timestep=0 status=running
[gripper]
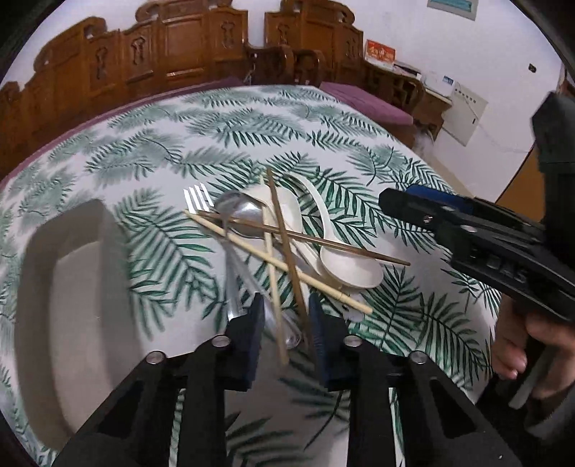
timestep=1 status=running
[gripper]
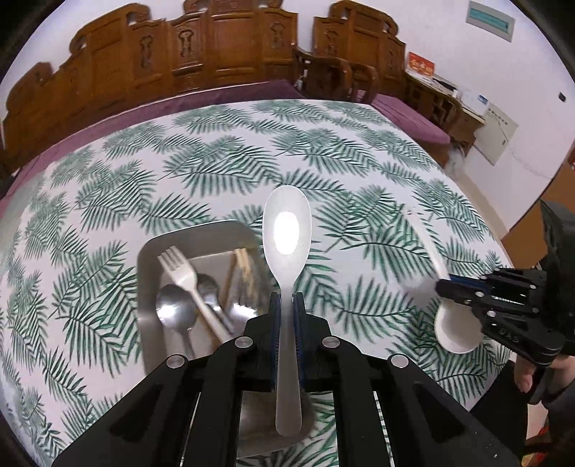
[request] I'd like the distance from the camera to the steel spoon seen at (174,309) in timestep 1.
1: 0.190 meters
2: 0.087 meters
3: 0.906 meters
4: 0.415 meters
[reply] 1
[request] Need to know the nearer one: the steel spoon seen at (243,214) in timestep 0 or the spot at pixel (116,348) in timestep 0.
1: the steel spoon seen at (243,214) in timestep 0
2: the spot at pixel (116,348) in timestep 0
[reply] 2
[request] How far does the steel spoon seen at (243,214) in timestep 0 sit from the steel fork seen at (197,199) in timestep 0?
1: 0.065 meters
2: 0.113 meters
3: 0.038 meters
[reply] 1
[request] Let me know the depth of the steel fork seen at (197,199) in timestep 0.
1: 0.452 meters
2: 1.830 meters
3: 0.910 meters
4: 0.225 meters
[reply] 4
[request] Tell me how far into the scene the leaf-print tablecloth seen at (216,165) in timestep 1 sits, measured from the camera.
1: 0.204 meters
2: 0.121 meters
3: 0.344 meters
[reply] 3
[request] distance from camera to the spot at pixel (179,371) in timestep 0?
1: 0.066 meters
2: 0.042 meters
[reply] 1
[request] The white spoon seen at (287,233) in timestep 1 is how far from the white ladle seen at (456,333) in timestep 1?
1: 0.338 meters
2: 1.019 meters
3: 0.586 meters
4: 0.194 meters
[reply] 4
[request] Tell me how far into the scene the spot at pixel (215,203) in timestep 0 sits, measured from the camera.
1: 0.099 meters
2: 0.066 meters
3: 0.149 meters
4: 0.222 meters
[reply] 4
